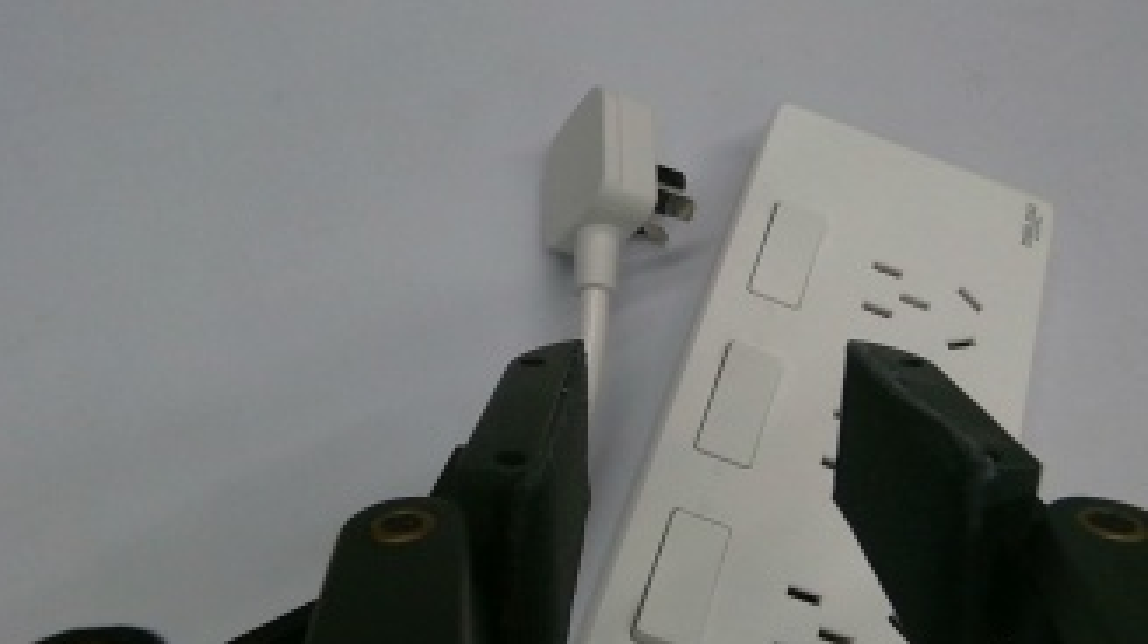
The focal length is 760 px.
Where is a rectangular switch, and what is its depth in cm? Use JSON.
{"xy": [694, 544], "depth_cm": 16.4}
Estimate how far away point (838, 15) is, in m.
0.25
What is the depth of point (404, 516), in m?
0.07
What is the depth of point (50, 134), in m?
0.20
